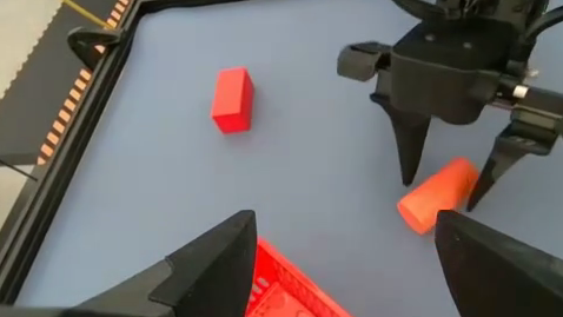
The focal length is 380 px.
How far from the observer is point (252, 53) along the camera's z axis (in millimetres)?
440

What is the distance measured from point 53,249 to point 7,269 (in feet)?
0.12

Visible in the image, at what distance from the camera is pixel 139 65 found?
48.4 cm

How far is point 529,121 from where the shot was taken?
0.641 feet

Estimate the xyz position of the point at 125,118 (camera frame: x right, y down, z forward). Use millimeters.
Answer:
(-173, -45, 440)

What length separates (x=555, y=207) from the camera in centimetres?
26.4

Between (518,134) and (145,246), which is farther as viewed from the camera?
(145,246)

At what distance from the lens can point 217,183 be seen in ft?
1.18

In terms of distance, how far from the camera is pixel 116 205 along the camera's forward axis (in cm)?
37.9

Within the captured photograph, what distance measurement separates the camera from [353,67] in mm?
259

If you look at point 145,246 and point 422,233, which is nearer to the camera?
point 422,233

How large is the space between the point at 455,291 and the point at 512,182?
0.777ft

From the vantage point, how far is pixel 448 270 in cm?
9.3

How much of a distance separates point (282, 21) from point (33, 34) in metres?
2.36

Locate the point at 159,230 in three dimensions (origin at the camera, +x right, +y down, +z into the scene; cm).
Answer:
(-10.9, 6.5, 35.0)

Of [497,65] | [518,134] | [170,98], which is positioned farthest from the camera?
[170,98]

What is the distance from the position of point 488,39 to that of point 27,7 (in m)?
2.96

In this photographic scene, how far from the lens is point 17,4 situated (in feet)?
8.30

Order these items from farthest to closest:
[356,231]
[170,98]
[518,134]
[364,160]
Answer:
1. [170,98]
2. [364,160]
3. [356,231]
4. [518,134]

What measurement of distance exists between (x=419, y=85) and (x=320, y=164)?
0.536 ft

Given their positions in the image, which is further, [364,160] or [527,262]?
[364,160]

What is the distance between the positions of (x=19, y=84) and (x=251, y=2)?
204.0cm

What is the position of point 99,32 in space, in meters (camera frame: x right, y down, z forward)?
(-0.222, -0.155, 0.485)
